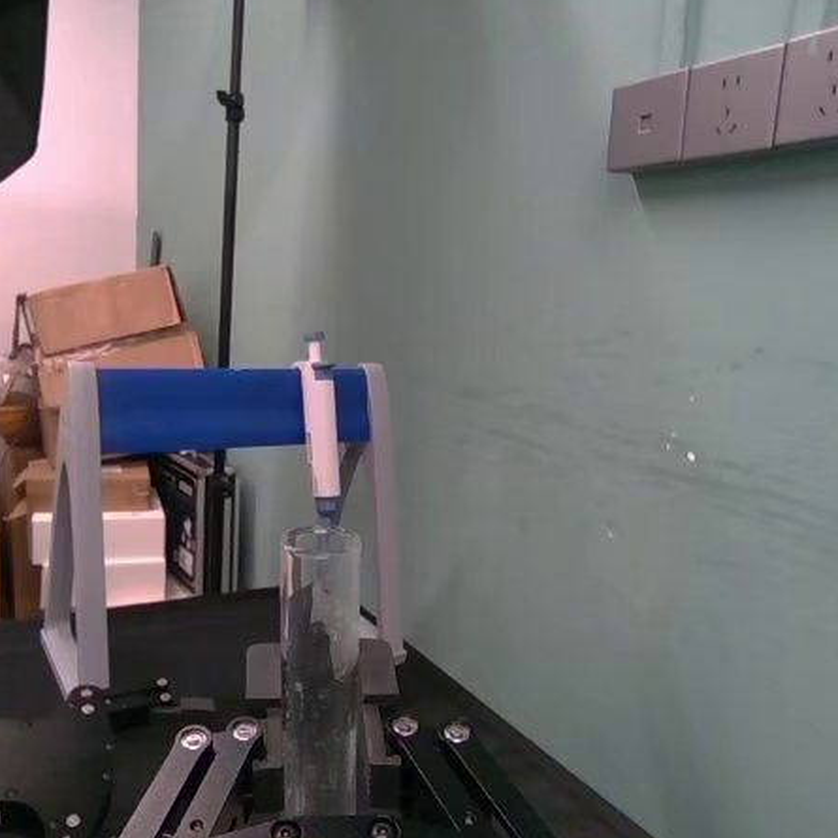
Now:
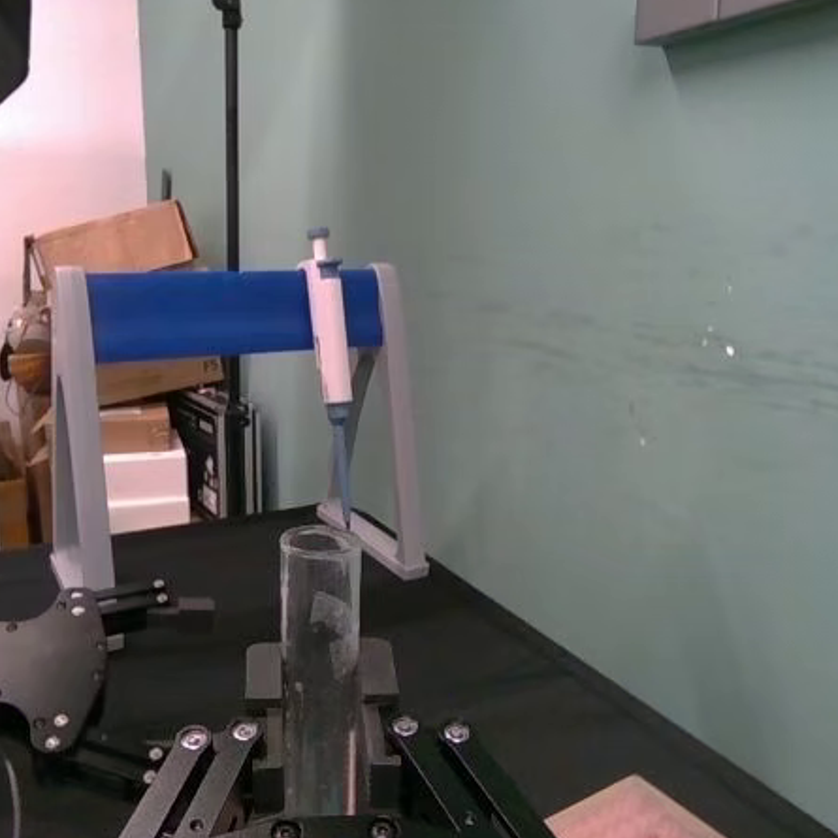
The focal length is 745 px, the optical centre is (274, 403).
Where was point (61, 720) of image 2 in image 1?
[73, 820]
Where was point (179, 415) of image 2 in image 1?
[160, 474]
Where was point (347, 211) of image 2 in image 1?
[335, 299]
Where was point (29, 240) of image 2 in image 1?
[21, 297]
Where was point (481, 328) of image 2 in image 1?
[459, 415]
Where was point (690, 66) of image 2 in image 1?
[657, 195]
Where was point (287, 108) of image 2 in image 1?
[279, 188]
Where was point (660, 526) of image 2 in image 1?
[625, 618]
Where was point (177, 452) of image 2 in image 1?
[156, 513]
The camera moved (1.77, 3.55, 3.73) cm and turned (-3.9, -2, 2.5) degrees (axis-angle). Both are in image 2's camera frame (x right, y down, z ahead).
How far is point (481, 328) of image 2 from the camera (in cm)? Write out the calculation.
In image 1: (459, 415)
Lens distortion: small
With the camera's turn undone = (459, 415) rotated by (3.9, 2, -2.5) degrees = (486, 355)
Disparity in y = 355 - 328 = 27 px
Pixels from centre = 355 - 403 = -48 px
Depth = (focal length · move down - pixels from centre · move ahead) / disparity = (745 · 3.55 - (-48) · 3.73) / 27 = (2644.75 - (-179.04)) / 27 = 2823.79 / 27 = 104.6 cm
